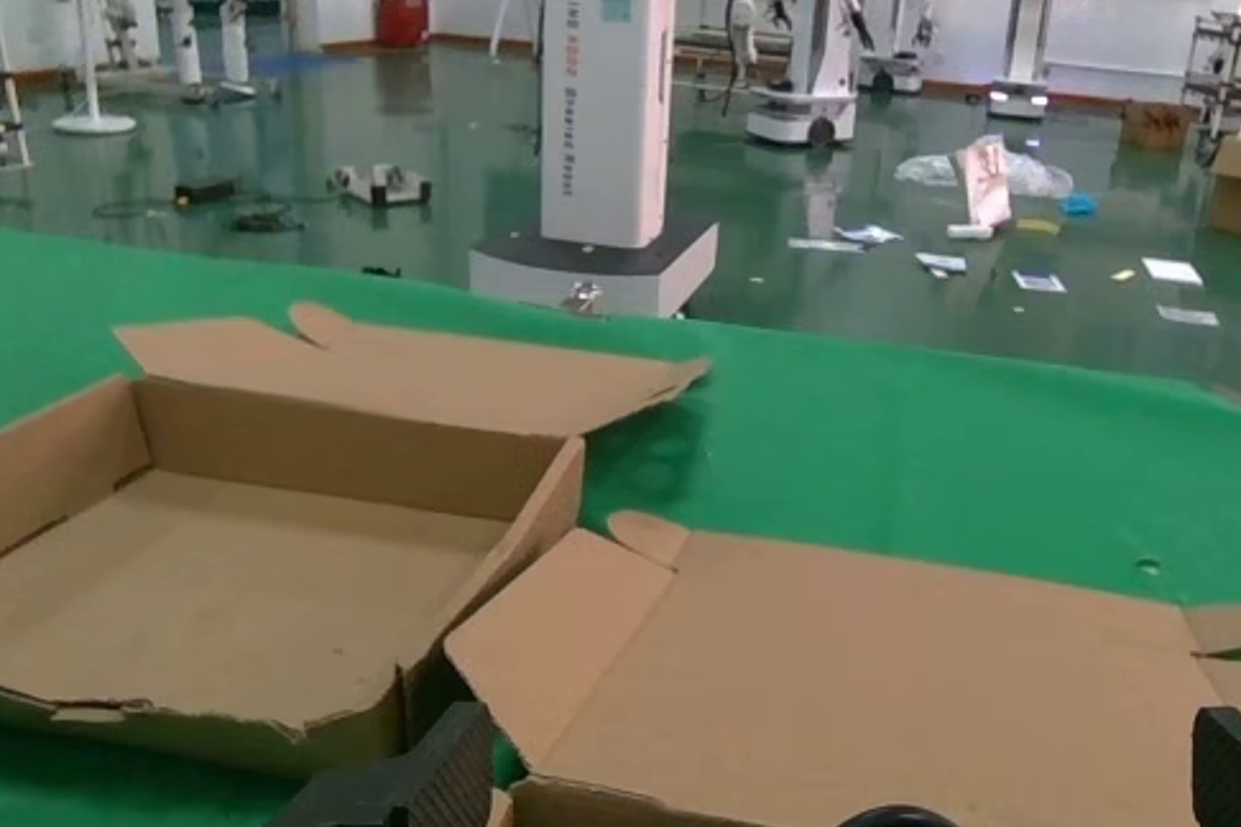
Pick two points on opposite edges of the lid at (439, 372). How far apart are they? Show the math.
Physical span ≈ 30.3 cm
Opposite edges: (124, 327), (652, 403)
Span in pixels = √((652 - 124)² + (403 - 327)²) = 533 px
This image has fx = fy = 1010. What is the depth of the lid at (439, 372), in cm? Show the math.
Depth = focal length · physical span / span in pixels = 1010 · 30.3 / 533 = 57.4 cm
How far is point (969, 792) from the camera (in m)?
0.314
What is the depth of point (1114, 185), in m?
5.210
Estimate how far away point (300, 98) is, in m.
5.886
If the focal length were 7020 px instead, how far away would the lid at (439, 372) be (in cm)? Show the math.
Depth = focal length · physical span / span in pixels = 7020 · 30.3 / 533 = 399.1 cm
